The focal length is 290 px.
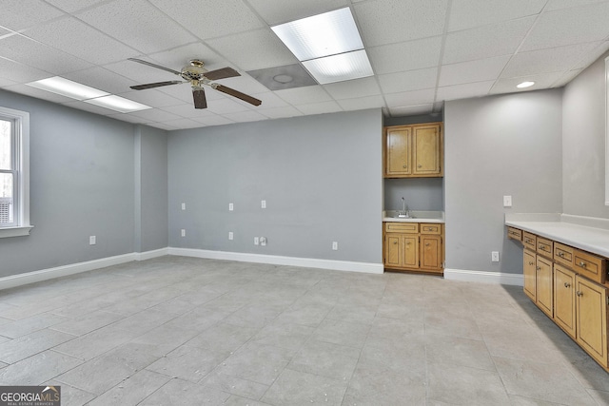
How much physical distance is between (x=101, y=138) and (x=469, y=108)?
19.3ft

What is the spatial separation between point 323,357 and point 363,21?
8.52ft

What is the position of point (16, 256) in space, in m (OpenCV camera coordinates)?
(-3.89, 0.72, 3.85)

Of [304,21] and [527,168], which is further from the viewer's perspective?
[527,168]

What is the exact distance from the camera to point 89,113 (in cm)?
472

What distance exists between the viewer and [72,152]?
14.8ft

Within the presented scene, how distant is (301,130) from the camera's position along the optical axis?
498 cm

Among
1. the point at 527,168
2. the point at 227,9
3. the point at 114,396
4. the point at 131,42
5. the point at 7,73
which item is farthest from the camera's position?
the point at 527,168

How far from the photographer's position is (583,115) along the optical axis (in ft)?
10.2

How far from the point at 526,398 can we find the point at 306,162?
3995 millimetres

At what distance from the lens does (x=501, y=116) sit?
12.7 ft

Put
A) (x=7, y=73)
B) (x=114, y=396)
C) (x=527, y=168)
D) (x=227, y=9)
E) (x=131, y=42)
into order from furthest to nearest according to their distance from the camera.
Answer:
(x=527, y=168) → (x=7, y=73) → (x=131, y=42) → (x=227, y=9) → (x=114, y=396)

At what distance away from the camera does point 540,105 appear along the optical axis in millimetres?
3689

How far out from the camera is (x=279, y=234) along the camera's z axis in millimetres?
5156

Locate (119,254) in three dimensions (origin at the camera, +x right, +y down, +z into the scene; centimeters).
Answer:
(-336, 93, 518)

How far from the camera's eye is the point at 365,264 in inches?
179

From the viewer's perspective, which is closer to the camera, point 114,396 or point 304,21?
point 114,396

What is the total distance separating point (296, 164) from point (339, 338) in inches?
128

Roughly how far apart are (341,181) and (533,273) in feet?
8.97

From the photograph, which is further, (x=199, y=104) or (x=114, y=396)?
(x=199, y=104)

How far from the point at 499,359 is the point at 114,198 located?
585cm

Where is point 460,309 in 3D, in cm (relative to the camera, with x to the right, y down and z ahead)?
(164, 112, 300)

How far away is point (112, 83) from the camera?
3420mm
